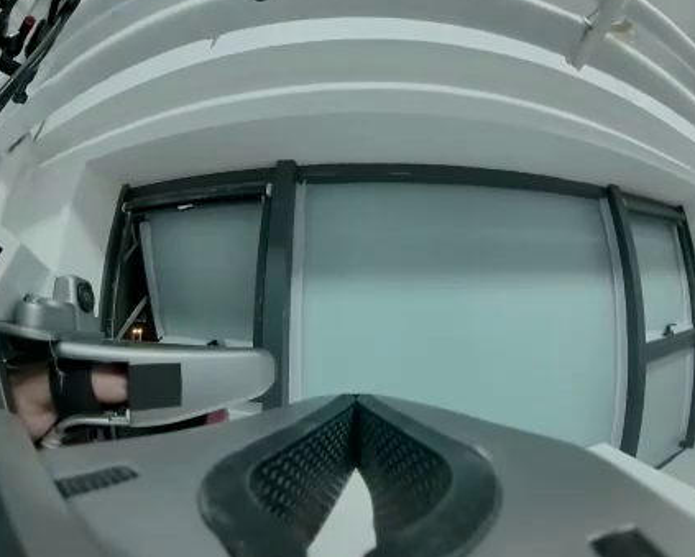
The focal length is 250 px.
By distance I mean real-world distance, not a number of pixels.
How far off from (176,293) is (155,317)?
0.744 ft

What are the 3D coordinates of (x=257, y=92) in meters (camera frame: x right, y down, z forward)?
(-0.326, -0.666, 0.745)

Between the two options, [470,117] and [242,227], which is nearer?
[470,117]

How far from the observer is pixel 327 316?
92.9 cm

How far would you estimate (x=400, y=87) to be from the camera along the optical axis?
71.7 centimetres

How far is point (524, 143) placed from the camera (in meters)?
0.741

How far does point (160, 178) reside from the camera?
98.7 cm

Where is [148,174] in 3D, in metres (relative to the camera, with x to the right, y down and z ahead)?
(-0.939, -0.487, 0.946)

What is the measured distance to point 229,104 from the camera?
2.424 feet

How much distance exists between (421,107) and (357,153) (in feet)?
0.984

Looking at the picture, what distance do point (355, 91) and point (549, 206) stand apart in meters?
0.984

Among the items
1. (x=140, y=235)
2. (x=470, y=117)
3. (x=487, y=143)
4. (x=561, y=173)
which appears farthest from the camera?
(x=140, y=235)

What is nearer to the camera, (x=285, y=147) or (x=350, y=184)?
(x=285, y=147)

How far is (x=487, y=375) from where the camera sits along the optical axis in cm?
86.1

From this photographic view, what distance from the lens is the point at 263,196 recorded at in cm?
95.1

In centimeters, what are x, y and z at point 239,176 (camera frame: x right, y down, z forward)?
(-46.8, -43.9, 98.3)

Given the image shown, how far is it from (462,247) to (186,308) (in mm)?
1345

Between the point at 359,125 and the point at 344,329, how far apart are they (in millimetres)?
720

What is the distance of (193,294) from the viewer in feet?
3.749

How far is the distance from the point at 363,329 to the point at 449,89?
0.927m

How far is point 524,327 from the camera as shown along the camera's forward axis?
2.877ft

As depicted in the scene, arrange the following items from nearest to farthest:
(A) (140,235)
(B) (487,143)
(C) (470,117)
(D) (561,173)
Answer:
(C) (470,117) → (B) (487,143) → (D) (561,173) → (A) (140,235)

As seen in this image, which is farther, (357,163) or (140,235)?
(140,235)
